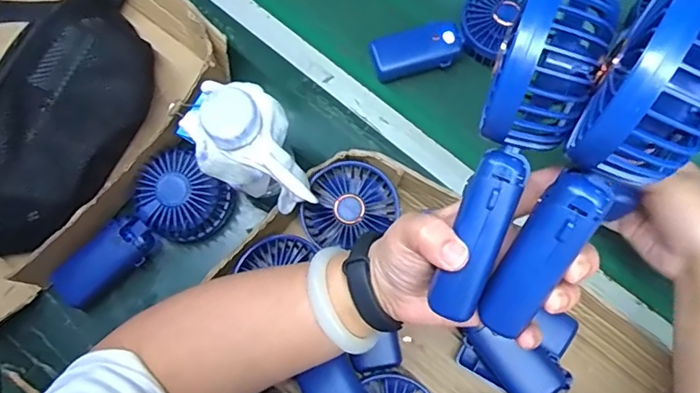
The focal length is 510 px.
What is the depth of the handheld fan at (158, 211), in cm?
47.5
